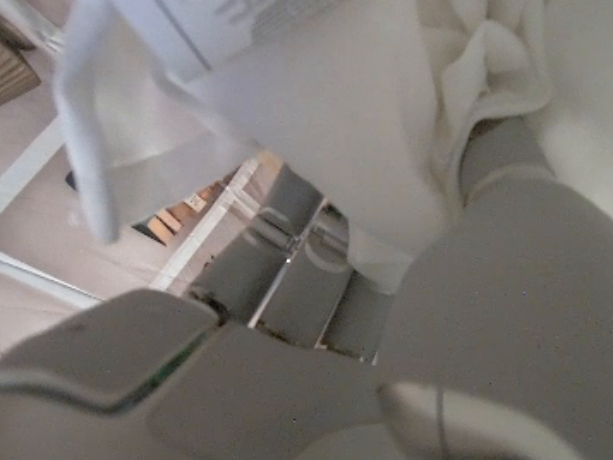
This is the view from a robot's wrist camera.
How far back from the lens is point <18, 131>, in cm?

approximately 44.9 centimetres

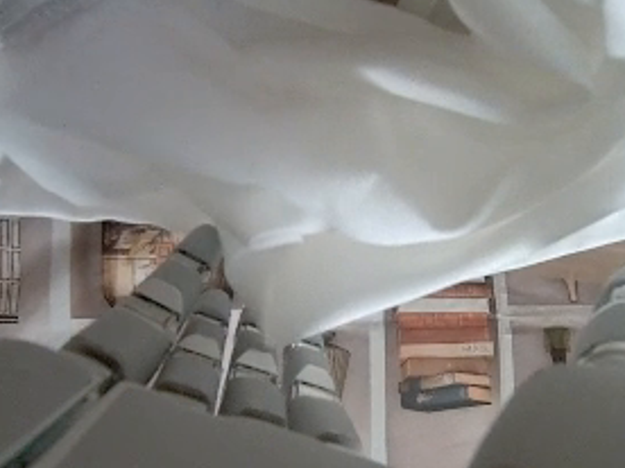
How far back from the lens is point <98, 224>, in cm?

approximately 53.3 centimetres

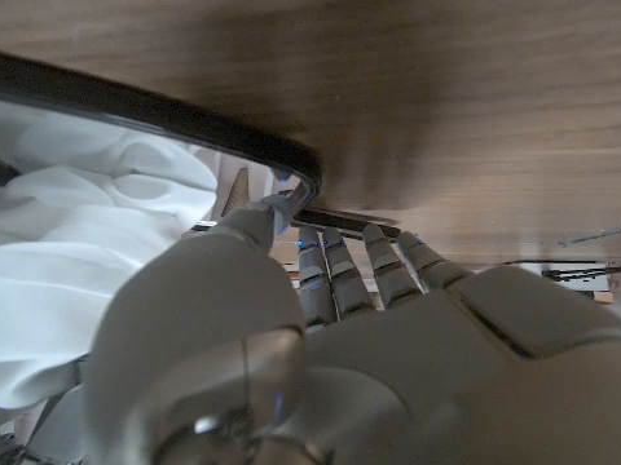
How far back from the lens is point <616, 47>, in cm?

approximately 6.5 centimetres

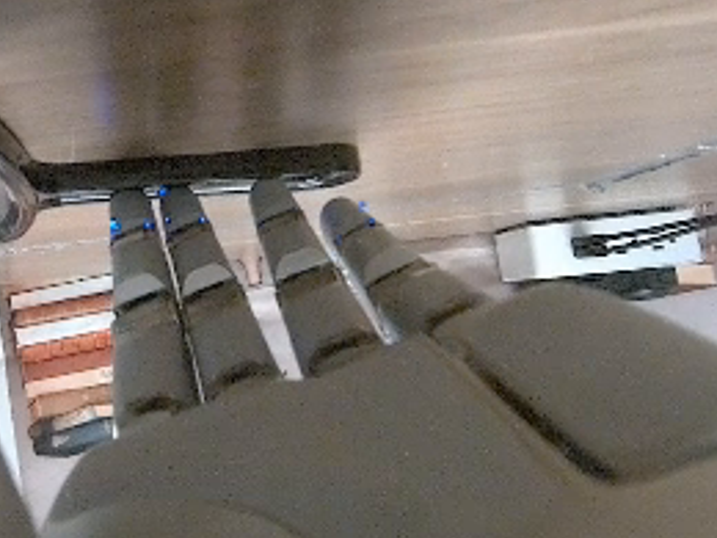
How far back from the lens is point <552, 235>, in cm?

approximately 61.6 centimetres

